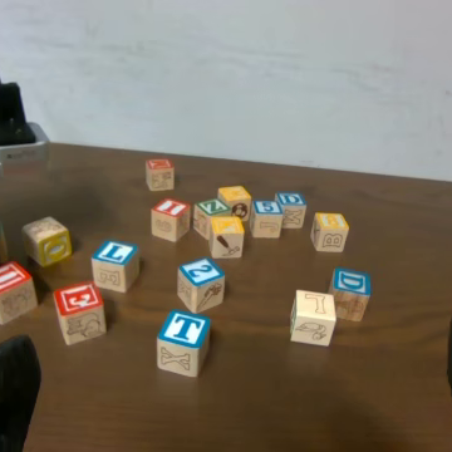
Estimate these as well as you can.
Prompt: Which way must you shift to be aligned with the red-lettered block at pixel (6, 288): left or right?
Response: Left.

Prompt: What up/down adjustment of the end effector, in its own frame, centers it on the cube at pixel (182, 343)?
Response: 11.4 centimeters down.

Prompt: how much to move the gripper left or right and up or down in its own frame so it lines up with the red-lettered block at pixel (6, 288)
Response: 17.3 centimeters to the left, then 9.6 centimeters down.

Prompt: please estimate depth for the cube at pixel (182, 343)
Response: 27.2 centimeters.

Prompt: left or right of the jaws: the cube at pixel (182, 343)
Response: Left.

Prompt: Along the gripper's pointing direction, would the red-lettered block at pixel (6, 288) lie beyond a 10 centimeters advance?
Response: Yes.

